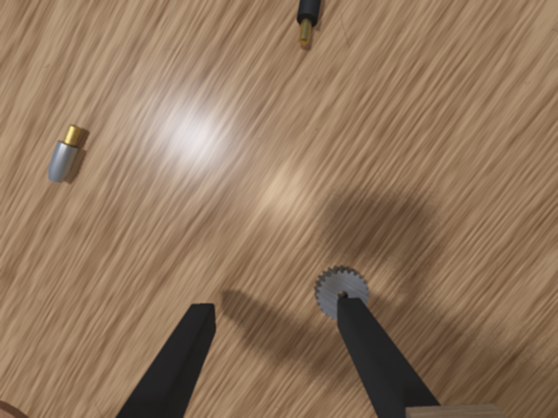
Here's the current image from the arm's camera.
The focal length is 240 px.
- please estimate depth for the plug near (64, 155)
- 128 mm
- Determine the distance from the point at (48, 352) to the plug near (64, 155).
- 127 mm
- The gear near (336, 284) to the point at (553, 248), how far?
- 140 mm
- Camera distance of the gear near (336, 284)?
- 140 mm
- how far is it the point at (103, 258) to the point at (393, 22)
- 217 mm
